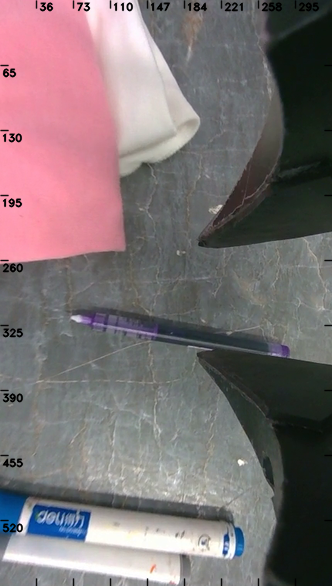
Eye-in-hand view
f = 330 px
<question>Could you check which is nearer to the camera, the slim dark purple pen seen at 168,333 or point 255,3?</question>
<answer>the slim dark purple pen seen at 168,333</answer>
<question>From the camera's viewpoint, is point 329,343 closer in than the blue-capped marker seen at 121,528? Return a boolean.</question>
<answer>false</answer>
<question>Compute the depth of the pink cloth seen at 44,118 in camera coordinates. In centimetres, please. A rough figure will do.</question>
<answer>15 cm</answer>
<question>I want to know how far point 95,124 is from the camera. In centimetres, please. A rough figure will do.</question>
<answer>16 cm</answer>
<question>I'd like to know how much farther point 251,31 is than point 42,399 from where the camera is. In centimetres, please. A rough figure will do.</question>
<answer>4 cm</answer>
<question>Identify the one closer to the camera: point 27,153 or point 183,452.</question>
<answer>point 27,153</answer>
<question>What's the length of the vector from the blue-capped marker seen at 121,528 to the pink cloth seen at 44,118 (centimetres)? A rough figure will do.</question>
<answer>20 cm</answer>
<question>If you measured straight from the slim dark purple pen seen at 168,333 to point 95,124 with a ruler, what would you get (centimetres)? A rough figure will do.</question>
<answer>11 cm</answer>
